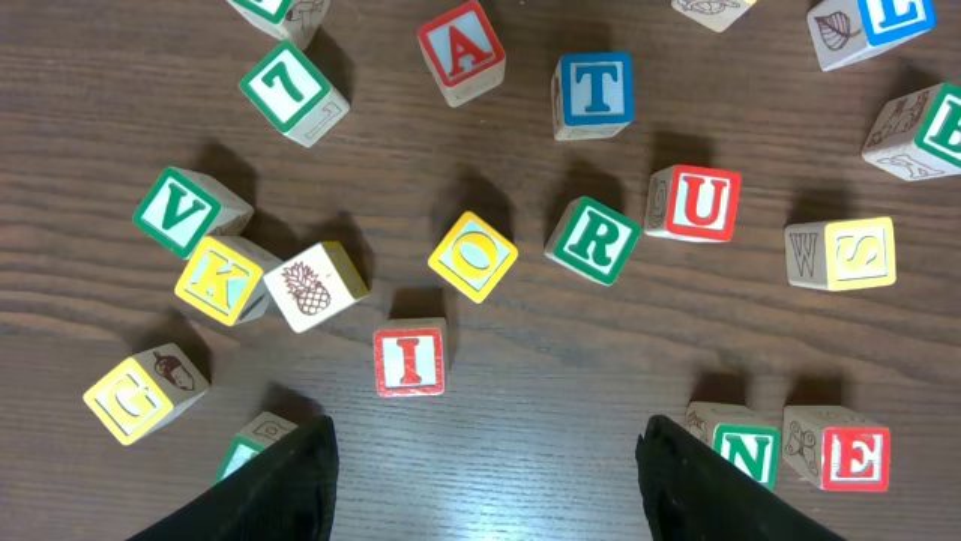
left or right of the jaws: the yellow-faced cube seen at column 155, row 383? Left, no doubt.
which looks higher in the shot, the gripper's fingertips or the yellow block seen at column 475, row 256 The yellow block seen at column 475, row 256 is higher in the shot.
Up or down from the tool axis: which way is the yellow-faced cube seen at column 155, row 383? The gripper should go down.
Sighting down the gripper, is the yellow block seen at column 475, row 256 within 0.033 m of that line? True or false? True.
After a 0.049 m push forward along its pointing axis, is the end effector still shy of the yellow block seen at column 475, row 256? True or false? True.
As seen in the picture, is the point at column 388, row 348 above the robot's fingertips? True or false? True.
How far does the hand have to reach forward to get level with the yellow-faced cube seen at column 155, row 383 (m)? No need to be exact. Roughly 0.10 m ahead of the tips.
